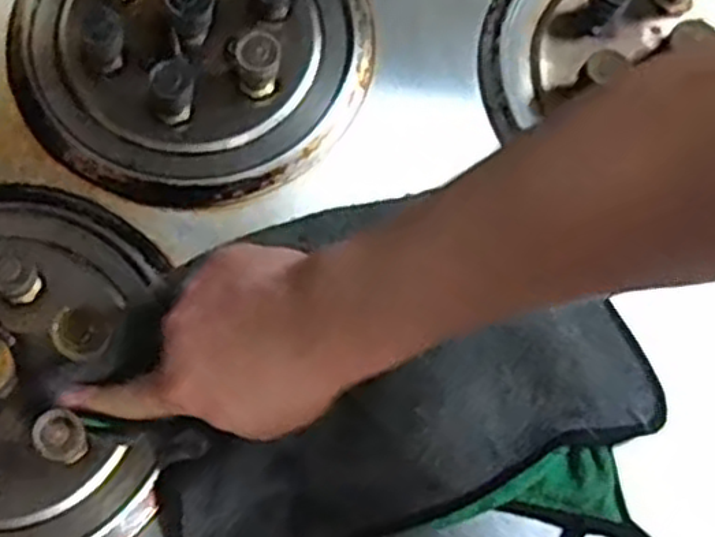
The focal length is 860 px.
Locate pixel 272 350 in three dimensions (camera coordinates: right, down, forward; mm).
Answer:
(-38, 36, 379)

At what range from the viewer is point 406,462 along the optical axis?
464mm

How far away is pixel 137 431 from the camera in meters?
0.443

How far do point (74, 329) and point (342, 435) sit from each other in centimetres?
15.1

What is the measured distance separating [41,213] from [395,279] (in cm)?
24.2

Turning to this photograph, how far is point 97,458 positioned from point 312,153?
0.220 meters

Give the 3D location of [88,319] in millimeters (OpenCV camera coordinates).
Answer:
(-140, 26, 432)

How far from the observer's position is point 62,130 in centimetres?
50.8

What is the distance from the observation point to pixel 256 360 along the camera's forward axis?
38.2 centimetres

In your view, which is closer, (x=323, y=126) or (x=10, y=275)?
(x=10, y=275)

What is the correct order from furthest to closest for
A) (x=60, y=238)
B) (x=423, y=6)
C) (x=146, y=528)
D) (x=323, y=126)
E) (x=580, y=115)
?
(x=423, y=6) > (x=323, y=126) > (x=60, y=238) > (x=146, y=528) > (x=580, y=115)

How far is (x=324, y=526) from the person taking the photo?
0.447 metres

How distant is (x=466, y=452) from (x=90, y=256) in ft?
0.777

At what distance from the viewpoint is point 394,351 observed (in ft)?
1.188

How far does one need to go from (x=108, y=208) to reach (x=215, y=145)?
0.251ft

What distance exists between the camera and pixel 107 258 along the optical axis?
1.590 ft

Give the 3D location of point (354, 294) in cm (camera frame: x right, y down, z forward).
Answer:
(-0.2, 1.1, 36.3)

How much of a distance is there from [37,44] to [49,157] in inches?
3.11

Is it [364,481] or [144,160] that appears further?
[144,160]

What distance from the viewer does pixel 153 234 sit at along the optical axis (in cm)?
49.6

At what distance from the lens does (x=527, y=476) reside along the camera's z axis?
0.481 m

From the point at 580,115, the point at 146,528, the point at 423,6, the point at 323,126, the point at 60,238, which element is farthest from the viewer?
the point at 423,6

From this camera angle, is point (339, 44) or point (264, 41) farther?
point (339, 44)
